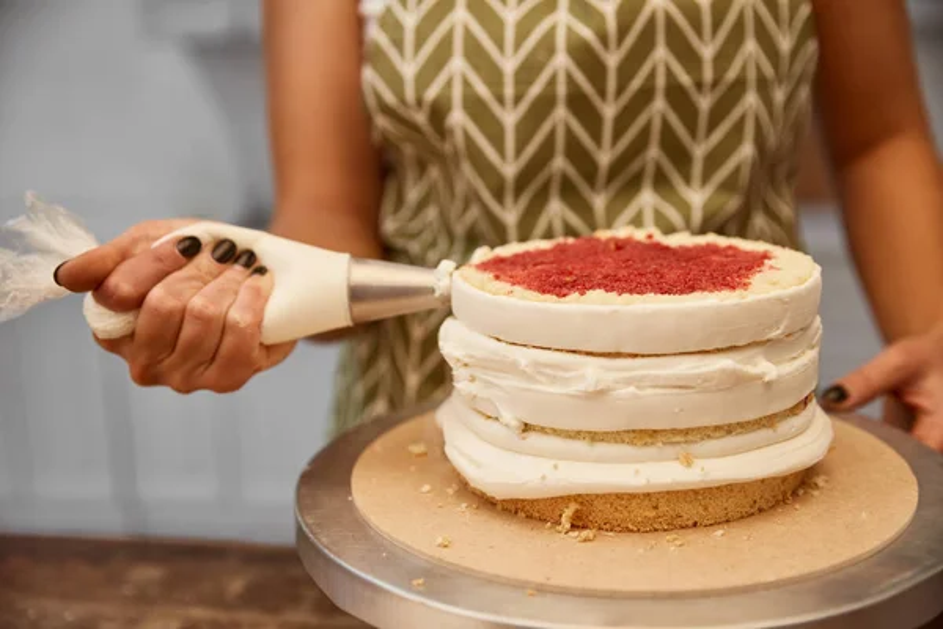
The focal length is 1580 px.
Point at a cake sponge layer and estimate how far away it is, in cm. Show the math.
Location: (642, 312)
Edges: (453, 305), (818, 299)
Apparent span = √((818 − 453)² + (305 − 299)²) = 365 px
True span ≈ 15.5 cm
Depth = focal length × true span ÷ apparent span = 1580 × 15.5 ÷ 365 = 67.1 cm
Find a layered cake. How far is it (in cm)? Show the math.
Location: (635, 378)
Edges: (453, 381), (814, 375)
Apparent span = √((814 − 453)² + (381 − 375)²) = 361 px
True span ≈ 15.6 cm
Depth = focal length × true span ÷ apparent span = 1580 × 15.6 ÷ 361 = 68.3 cm
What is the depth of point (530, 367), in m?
0.68
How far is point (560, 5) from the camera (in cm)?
85.8
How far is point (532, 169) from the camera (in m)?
0.89
